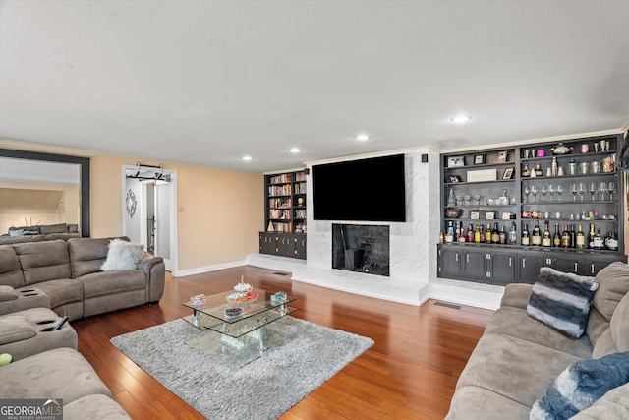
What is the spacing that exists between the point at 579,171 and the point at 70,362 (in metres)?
5.86

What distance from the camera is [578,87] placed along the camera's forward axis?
7.78 feet

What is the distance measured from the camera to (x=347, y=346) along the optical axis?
300 cm

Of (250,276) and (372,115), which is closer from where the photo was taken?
(372,115)

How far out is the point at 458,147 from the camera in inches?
188

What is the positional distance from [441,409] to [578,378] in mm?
1261

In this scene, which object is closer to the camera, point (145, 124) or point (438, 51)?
point (438, 51)

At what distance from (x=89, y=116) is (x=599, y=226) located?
6405 mm

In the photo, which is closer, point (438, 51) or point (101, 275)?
point (438, 51)

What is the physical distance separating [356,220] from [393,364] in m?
2.98

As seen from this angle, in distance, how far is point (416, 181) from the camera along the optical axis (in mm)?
4836

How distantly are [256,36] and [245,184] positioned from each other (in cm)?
605

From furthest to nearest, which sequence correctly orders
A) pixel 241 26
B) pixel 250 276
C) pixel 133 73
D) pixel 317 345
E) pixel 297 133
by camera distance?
1. pixel 250 276
2. pixel 297 133
3. pixel 317 345
4. pixel 133 73
5. pixel 241 26

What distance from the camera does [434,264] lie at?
492 cm

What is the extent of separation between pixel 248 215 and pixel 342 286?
3.49 m

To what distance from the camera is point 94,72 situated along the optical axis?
206cm

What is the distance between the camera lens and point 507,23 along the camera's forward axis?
1554 millimetres

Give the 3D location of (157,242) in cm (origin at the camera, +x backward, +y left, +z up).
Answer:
(-711, 371, -77)

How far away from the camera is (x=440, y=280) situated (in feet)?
16.0

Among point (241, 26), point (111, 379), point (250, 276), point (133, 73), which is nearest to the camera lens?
point (241, 26)

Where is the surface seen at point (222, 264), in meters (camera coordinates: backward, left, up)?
(-7.00, 2.14, -1.26)

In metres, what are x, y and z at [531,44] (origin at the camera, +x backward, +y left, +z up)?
(-1.75, -1.27, 0.96)

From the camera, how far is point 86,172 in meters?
4.94
